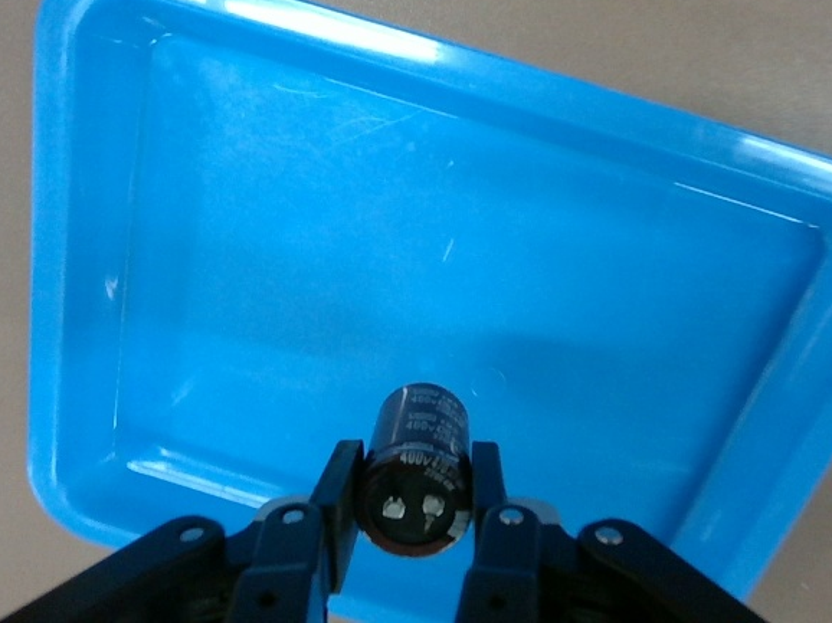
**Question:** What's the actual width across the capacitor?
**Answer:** 0.027 metres

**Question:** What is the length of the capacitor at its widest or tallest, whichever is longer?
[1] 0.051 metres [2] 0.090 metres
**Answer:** [1]

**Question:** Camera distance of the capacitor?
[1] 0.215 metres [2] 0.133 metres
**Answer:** [2]

